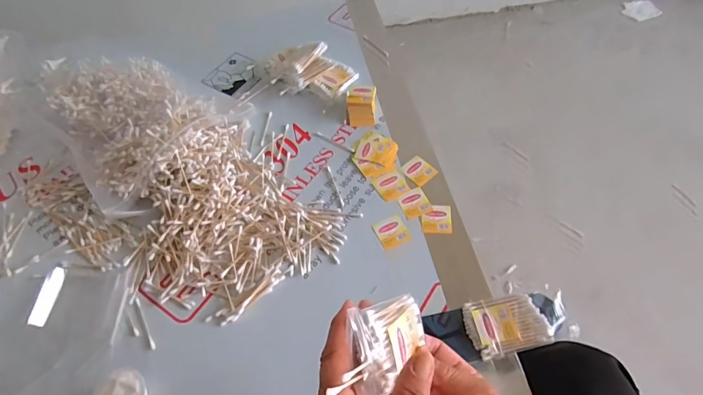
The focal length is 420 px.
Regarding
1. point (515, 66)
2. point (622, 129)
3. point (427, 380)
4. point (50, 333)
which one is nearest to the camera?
point (427, 380)

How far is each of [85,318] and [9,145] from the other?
34.0 centimetres

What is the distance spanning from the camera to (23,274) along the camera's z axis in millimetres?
535

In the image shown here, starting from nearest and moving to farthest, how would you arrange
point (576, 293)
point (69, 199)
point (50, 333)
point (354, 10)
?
point (50, 333) < point (69, 199) < point (354, 10) < point (576, 293)

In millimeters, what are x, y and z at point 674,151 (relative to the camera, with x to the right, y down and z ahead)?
(797, -113, 1031)

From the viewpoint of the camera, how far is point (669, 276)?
1.083m

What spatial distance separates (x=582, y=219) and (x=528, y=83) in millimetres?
457

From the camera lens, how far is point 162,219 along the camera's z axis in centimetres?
54.9

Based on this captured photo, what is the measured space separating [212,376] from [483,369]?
303mm

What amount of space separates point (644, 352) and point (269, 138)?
37.20 inches

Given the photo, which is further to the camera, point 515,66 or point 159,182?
point 515,66

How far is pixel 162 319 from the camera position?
1.629ft

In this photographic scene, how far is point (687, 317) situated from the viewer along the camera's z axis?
1057 millimetres

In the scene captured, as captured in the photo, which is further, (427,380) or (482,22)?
(482,22)

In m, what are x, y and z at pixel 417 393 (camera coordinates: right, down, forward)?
(0.039, 0.117, 0.248)

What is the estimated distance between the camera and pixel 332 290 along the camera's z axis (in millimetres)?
522

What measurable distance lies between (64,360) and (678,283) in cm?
130.7

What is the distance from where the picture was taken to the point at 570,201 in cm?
123.7

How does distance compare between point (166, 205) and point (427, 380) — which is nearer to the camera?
point (427, 380)

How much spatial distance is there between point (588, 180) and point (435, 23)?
2.381 feet

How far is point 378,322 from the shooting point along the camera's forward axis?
284 mm

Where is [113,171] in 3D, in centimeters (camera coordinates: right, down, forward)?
(-31.4, -3.4, 55.2)

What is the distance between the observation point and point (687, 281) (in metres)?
1.050
